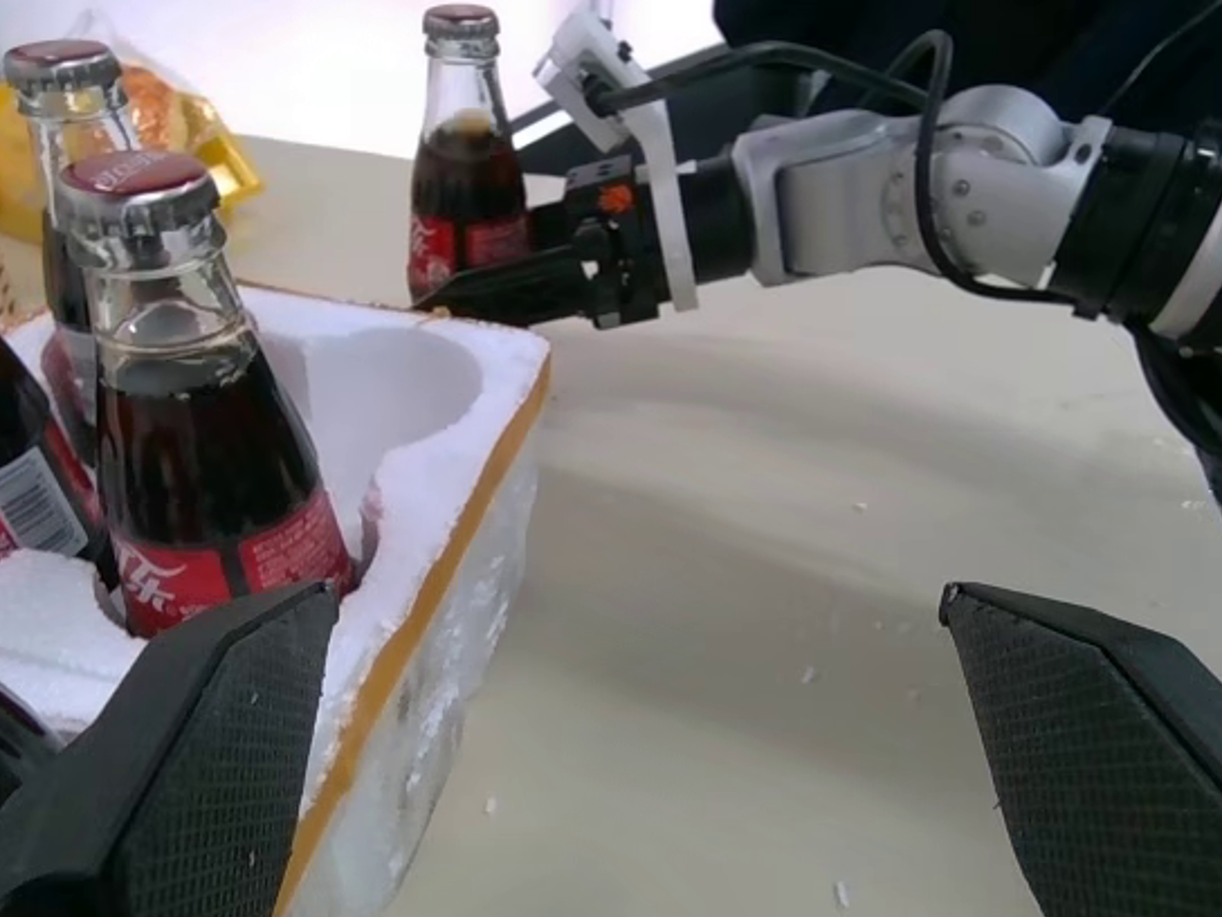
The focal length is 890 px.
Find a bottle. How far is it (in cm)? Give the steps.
Pixel: (468, 192)
Edges: (418, 152), (515, 152)
Span in the image = 515 − 418 = 97 px
Physical span ≈ 3.9 cm
Depth = focal length × physical span ÷ span in the image = 890 × 3.9 ÷ 97 = 35.8 cm
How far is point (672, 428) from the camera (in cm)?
43.0
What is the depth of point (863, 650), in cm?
32.3
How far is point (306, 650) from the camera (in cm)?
9.2
